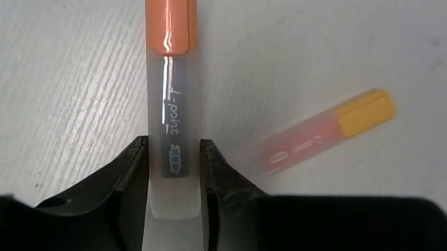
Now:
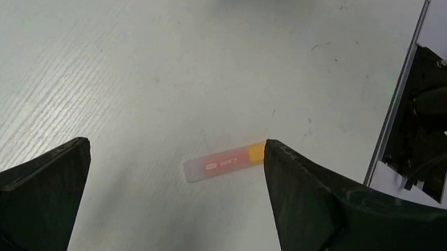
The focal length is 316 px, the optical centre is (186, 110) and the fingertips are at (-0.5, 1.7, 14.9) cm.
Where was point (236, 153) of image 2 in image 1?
[317, 126]
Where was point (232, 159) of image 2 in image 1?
[313, 138]
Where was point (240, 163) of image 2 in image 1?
[326, 142]
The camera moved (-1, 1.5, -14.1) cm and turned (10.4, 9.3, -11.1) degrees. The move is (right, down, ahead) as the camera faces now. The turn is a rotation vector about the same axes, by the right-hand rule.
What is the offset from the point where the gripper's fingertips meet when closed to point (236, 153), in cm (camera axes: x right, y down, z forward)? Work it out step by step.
Match in image 1: (317, 126)
Lens distortion: small
Corrected for the turn = (317, 126) rotated by (-10.4, -9.3, 11.1) degrees = (253, 202)
Shift in y = 202 - 153 = 49 px
Pixels from centre = 202 - 110 = 92 px
Depth = (focal length × move down - pixels from centre × move ahead) / shift = (316 × 1.5 - 92 × (-14.1)) / 49 = (474 - (-1297.2)) / 49 = 1771.2 / 49 = 36.1 cm
Right of the camera = (x - centre x) × depth / focal length = (236 - 186) × 36.1 / 316 = 5.7 cm
Down from the camera = (y - centre y) × depth / focal length = (153 - 110) × 36.1 / 316 = 4.9 cm
From the fingertips = (right, down, depth) - fingertips = (5.7, 4.9, 36.1) - (-0.5, 1.7, 14.9) = (6.2, 3.2, 21.2) cm
Between the fingers? no
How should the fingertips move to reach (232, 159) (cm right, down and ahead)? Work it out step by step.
Match in image 1: (313, 138)
Lens distortion: small
Corrected for the turn = (313, 138) rotated by (-10.4, -9.3, 11.1) degrees = (247, 214)
Shift in y = 214 - 159 = 55 px
Pixels from centre = 214 - 110 = 104 px
Depth = (focal length × move down - pixels from centre × move ahead) / shift = (316 × 1.5 - 104 × (-14.1)) / 55 = (474 - (-1466.4)) / 55 = 1940.4 / 55 = 35.3 cm
Right of the camera = (x - centre x) × depth / focal length = (232 - 186) × 35.3 / 316 = 5.1 cm
Down from the camera = (y - centre y) × depth / focal length = (159 - 110) × 35.3 / 316 = 5.5 cm
From the fingertips = (right, down, depth) - fingertips = (5.1, 5.5, 35.3) - (-0.5, 1.7, 14.9) = (5.6, 3.8, 20.4) cm
Between the fingers? no
